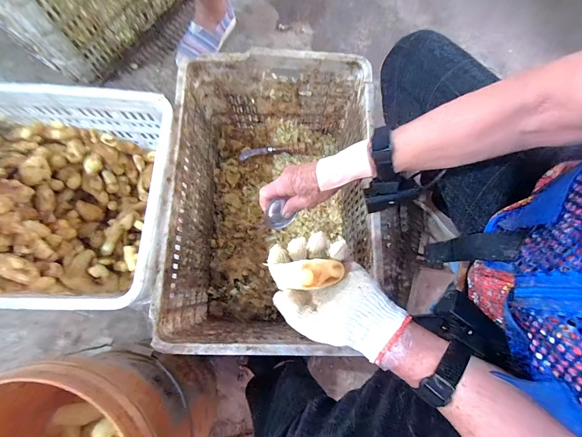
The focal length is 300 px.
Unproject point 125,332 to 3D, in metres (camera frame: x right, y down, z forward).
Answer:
(-0.390, 0.268, 0.705)

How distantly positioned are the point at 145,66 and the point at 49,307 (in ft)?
2.400

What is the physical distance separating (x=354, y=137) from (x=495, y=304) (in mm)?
390

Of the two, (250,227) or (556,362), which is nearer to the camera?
(556,362)

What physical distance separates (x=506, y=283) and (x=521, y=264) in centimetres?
5.9

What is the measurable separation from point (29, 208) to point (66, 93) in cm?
23.8

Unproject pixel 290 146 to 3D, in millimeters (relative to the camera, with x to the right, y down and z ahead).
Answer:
(-2, -176, 732)

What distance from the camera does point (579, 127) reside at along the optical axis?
0.263 m

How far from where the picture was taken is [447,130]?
32.9cm

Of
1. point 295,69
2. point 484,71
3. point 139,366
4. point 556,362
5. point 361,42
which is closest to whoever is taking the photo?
point 556,362

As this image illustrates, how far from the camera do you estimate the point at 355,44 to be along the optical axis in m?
0.892

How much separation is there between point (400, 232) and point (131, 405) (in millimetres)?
634

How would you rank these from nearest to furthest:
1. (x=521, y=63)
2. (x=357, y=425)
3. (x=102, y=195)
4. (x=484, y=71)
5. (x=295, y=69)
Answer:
1. (x=357, y=425)
2. (x=484, y=71)
3. (x=295, y=69)
4. (x=102, y=195)
5. (x=521, y=63)

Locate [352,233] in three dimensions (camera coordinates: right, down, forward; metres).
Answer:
(0.123, 0.031, 0.597)

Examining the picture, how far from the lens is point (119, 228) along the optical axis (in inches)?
24.93

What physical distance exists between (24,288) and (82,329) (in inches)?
8.17

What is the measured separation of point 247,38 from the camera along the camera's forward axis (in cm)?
89.9

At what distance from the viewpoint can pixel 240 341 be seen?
44.8 cm

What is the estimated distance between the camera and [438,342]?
30.1cm

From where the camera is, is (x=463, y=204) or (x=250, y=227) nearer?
(x=463, y=204)

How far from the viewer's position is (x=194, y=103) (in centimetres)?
57.9

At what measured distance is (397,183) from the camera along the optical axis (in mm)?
375

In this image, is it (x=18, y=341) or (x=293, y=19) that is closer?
(x=18, y=341)
